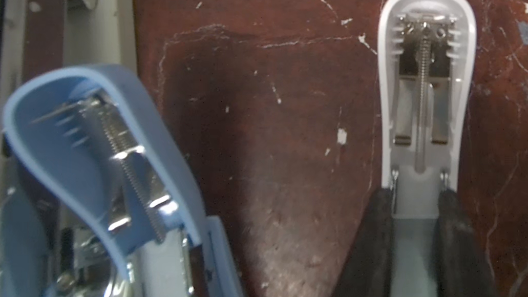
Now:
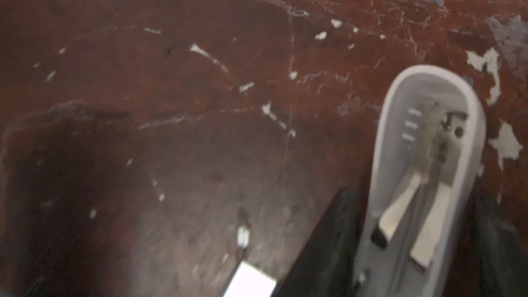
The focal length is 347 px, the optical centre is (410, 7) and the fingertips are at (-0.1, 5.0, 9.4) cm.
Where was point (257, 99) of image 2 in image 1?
[355, 30]
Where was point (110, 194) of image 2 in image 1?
[240, 95]
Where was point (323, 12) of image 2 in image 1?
out of view
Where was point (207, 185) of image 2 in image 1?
[314, 94]
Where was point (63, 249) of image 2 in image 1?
[204, 135]
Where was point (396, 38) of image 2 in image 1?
out of view
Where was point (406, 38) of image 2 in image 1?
out of view
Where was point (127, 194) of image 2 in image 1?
[253, 96]
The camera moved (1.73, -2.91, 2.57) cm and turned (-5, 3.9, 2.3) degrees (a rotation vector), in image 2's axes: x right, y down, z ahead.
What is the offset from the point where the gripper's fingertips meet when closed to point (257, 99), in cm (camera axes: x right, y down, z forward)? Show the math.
In image 1: (355, 30)
Lens distortion: small
Without the rotation = (355, 30) rotated by (5, -3.9, -2.3) degrees = (331, 2)
Disparity in y = 2 - 99 = -97 px
Pixels from centre = 2 - 7 = -5 px
Depth = (focal length · move down - pixels from centre · move ahead) / disparity = (347 · (-2.91) - (-5) · 2.57) / (-97) = (-1009.77 - (-12.85)) / (-97) = -996.92 / (-97) = 10.3 cm
Right of the camera ≈ -4.5 cm
Down from the camera ≈ 2.5 cm
Offset = (right, down, depth) - fingertips = (-4.5, 2.5, 10.3) - (-0.1, 5.0, 9.4) = (-4.4, -2.5, 0.9) cm
Between the fingers? no
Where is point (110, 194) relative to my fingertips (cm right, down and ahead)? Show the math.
In image 1: (240, 95)
Lens distortion: small
Without the rotation = (240, 95) rotated by (5, -3.9, -2.3) degrees = (217, 73)
Disparity in y = 73 - 194 = -121 px
Pixels from centre = 73 - 7 = 66 px
Depth = (focal length · move down - pixels from centre · move ahead) / disparity = (347 · (-2.91) - 66 · 2.57) / (-121) = (-1009.77 - 169.62) / (-121) = -1179.39 / (-121) = 9.7 cm
Right of the camera ≈ -8.4 cm
Down from the camera ≈ 4.9 cm
Offset = (right, down, depth) - fingertips = (-8.4, 4.9, 9.7) - (-0.1, 5.0, 9.4) = (-8.3, -0.1, 0.3) cm
Between the fingers? no
